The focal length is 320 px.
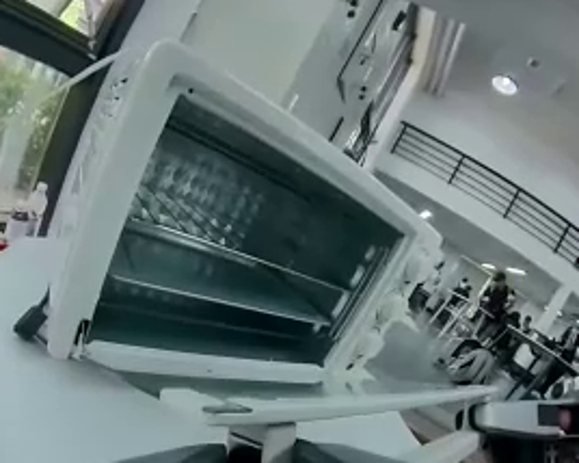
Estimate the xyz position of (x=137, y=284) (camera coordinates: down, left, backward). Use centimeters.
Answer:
(4.5, 13.6, -27.1)

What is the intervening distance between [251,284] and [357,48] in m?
1.149

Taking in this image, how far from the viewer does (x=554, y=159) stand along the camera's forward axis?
574.8 centimetres

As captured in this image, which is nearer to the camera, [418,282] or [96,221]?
[96,221]

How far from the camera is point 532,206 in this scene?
6.330 m

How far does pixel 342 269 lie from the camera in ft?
1.399

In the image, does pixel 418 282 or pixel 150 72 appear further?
pixel 418 282

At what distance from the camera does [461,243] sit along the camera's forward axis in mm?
6679

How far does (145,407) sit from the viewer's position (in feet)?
0.799

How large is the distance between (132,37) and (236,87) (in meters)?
1.117

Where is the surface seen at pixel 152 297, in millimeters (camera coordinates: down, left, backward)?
(61, 131, -292)

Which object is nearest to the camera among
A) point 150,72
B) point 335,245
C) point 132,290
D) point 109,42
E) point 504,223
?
point 150,72

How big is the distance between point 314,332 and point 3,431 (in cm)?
37.6

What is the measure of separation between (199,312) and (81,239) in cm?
16.4

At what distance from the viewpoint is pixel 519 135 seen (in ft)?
19.491

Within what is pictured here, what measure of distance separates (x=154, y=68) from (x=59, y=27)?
1055 millimetres

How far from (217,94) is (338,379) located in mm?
408

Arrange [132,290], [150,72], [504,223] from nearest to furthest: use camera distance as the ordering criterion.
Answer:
[150,72] < [132,290] < [504,223]

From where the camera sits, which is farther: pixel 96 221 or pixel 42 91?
pixel 42 91

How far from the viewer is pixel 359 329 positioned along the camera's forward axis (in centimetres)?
43.0

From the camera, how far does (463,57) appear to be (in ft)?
18.514

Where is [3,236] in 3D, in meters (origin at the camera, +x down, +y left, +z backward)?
(-0.014, 0.966, -0.884)

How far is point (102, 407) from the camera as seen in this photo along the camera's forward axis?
217mm
